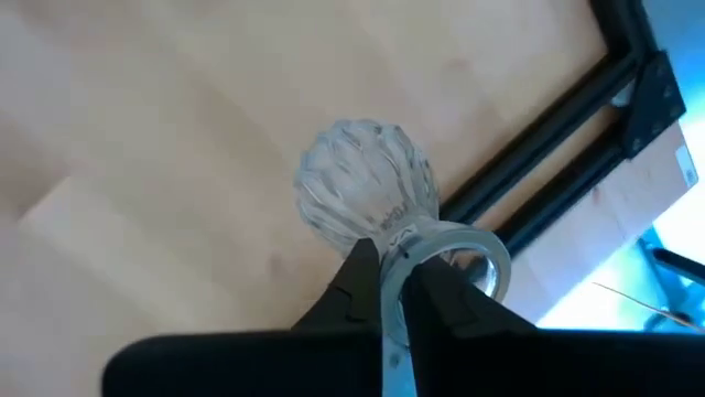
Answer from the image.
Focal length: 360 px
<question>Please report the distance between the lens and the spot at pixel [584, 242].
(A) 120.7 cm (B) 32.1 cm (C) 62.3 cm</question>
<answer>B</answer>
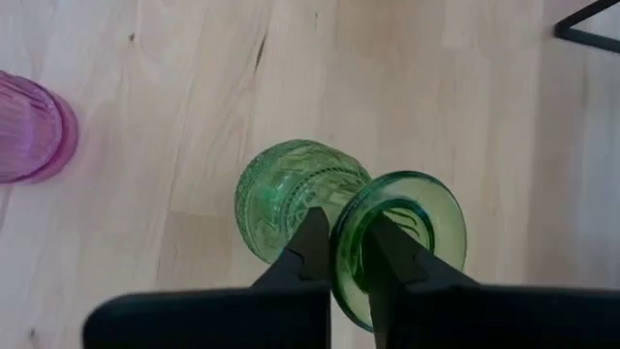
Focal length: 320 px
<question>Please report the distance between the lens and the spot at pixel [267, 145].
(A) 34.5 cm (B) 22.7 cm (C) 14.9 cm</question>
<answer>B</answer>
